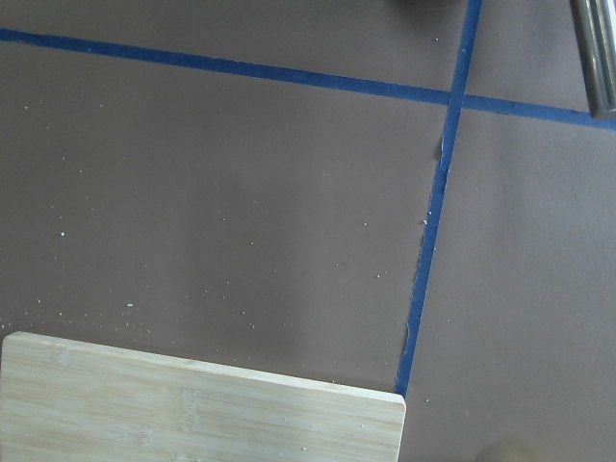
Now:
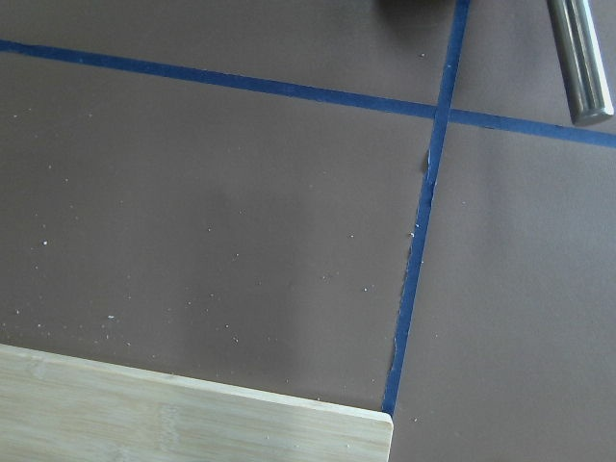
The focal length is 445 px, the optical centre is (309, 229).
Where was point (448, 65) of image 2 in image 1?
[462, 50]
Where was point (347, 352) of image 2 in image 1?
[361, 337]
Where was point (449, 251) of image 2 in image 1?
[462, 238]
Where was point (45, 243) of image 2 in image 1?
[62, 234]
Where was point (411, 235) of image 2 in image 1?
[424, 222]
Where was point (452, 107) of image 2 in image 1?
[466, 92]
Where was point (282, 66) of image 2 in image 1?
[293, 53]
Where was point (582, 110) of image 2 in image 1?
[602, 104]
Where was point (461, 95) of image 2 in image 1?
[476, 80]
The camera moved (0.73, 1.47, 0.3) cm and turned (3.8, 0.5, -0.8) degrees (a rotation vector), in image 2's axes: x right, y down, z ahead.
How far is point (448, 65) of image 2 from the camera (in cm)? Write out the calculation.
Same point in image 1: (462, 50)
Lens distortion: small
Corrected for the turn = (462, 50) rotated by (-3.8, -0.5, 0.8) degrees = (456, 86)
Parallax in y = 86 - 65 = 21 px
Pixels from centre = 86 - 229 = -143 px
Depth = (focal length · move down - pixels from centre · move ahead) / parallax = (445 · 1.47 - (-143) · 0.3) / 21 = (654.15 - (-42.9)) / 21 = 697.05 / 21 = 33.2 cm
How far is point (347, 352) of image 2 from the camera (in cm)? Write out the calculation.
Same point in image 1: (361, 337)
Lens distortion: small
Corrected for the turn = (361, 337) rotated by (-3.8, -0.5, 0.8) degrees = (356, 369)
Parallax in y = 369 - 352 = 17 px
Pixels from centre = 369 - 229 = 140 px
Depth = (focal length · move down - pixels from centre · move ahead) / parallax = (445 · 1.47 - 140 · 0.3) / 17 = (654.15 - 42) / 17 = 612.15 / 17 = 36.0 cm
